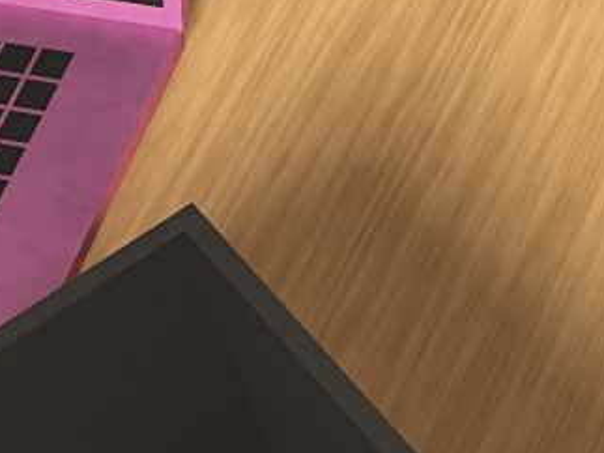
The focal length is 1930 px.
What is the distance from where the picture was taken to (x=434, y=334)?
0.80 metres

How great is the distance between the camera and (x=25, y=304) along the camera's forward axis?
828 millimetres

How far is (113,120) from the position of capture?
0.88m

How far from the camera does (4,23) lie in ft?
3.05

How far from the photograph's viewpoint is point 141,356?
59.4 centimetres

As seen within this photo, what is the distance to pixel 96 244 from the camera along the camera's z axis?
2.809 feet
